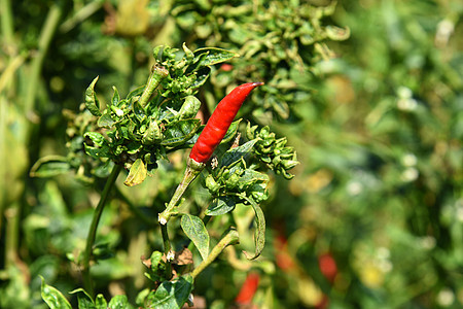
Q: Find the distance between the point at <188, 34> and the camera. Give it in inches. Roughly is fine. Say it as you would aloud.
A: Twenty-one inches.
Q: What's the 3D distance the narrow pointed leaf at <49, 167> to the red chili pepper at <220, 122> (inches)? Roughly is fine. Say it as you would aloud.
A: Six inches.
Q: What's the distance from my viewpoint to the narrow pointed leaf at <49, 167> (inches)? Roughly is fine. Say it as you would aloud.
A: Nineteen inches.
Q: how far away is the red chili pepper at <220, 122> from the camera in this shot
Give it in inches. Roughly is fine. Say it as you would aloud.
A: Fifteen inches.
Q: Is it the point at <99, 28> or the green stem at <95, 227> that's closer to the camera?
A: The green stem at <95, 227>.
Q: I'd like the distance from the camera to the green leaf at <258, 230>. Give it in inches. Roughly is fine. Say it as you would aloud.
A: Fifteen inches.
